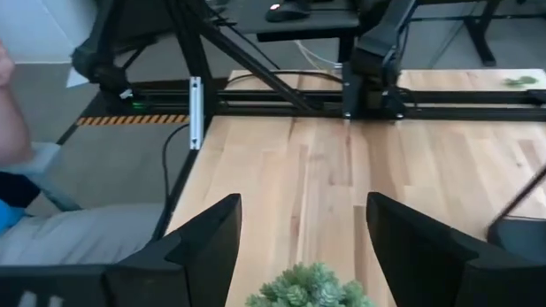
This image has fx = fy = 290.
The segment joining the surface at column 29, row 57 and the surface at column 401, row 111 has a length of 3.39 m.
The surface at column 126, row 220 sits 0.71 m from the camera.
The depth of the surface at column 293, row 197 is 0.51 m.
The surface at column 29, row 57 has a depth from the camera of 2.71 m.
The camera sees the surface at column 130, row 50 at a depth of 2.81 m.
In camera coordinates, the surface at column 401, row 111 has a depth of 0.59 m.
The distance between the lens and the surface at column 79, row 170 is 1.76 m.
